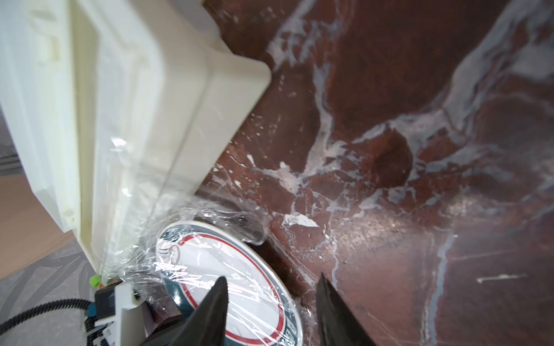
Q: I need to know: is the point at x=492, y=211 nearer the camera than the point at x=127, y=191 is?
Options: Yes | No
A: Yes
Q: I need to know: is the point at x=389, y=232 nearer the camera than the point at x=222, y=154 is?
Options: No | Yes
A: Yes
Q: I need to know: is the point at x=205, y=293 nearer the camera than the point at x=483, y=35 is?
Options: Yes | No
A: No
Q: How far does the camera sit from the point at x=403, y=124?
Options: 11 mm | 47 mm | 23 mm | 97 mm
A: 97 mm
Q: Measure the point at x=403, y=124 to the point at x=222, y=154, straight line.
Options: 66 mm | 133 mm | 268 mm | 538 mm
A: 133 mm
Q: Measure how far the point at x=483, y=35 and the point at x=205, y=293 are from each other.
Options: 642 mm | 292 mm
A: 292 mm
